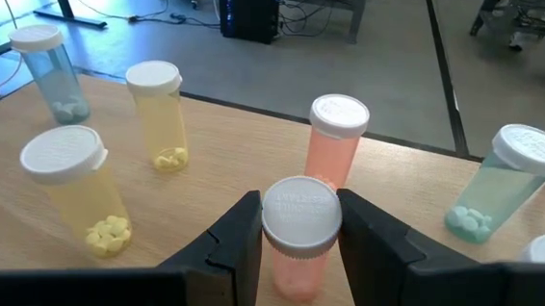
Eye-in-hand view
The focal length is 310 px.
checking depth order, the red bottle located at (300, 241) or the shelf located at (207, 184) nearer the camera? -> The closer one is the red bottle.
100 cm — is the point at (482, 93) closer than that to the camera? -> no
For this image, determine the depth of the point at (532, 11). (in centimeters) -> Somewhere near 231.6 cm.
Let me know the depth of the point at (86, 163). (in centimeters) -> Depth: 11.2 cm.
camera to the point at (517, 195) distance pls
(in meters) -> Close to 0.140 m.
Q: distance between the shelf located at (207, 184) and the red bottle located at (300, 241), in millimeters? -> I get 113 mm.
